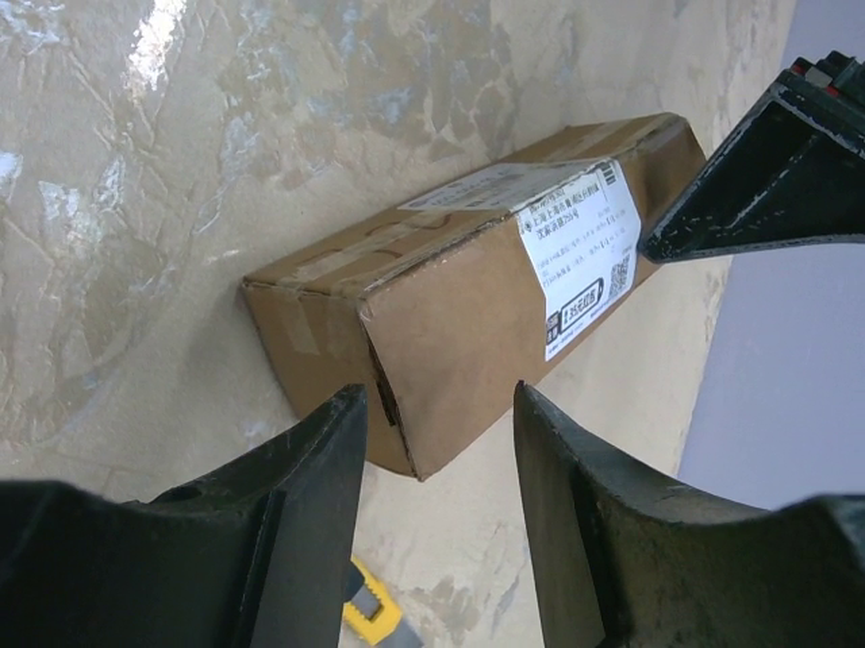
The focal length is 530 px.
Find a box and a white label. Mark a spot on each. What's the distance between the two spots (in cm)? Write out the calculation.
Box: pixel (454, 296), depth ≈ 16.8 cm
White label: pixel (577, 230), depth ≈ 21.0 cm
Gap across the image ≈ 5.7 cm
Depth gap = 21.0 - 16.8 = 4.2 cm
Total distance = √(gap across the image² + depth gap²) = √(5.7² + 4.2²) = 7.1 cm
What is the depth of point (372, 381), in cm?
16.0
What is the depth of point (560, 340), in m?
0.216
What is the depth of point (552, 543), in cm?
9.6
